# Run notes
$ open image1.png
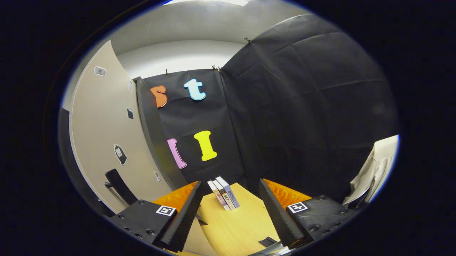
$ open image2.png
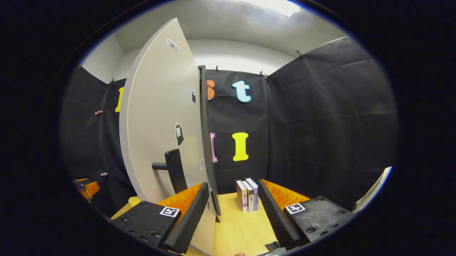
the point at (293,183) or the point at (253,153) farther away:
point at (253,153)
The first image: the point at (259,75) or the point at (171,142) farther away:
point at (171,142)
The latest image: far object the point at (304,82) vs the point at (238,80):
point at (238,80)
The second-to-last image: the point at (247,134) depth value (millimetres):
278
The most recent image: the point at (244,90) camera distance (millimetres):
298
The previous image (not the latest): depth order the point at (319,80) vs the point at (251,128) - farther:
point at (251,128)
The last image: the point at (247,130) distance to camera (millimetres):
292
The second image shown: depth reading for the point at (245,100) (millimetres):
296
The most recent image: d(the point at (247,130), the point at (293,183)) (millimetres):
194
